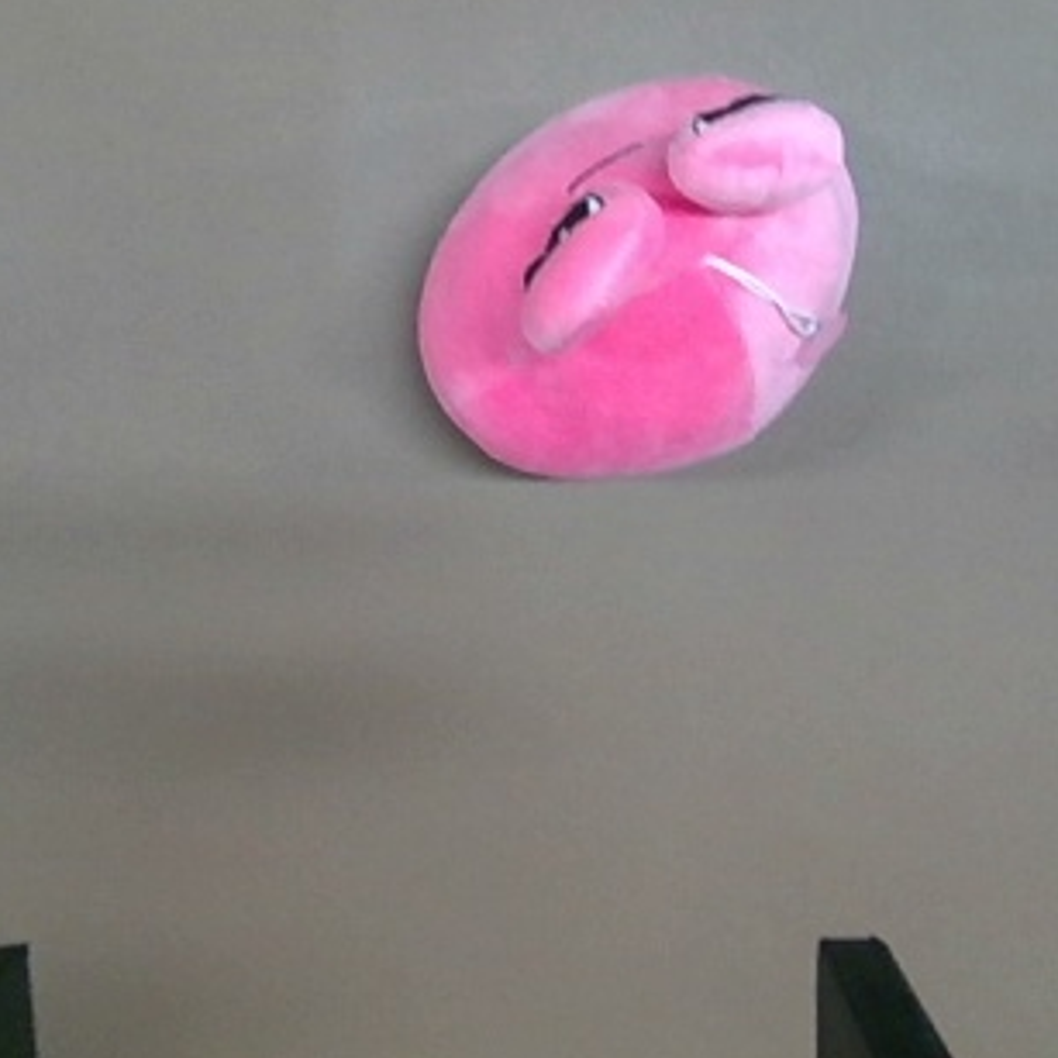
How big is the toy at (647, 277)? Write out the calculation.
True size ~ 17.2 cm
Edge pixels: (422, 293), (848, 264)
Apparent size = sqrt((848 - 422)**2 + (293 - 264)**2) = 427 px
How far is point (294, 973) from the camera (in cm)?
65.9
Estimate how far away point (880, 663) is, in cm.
64.2
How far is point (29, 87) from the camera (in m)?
0.608
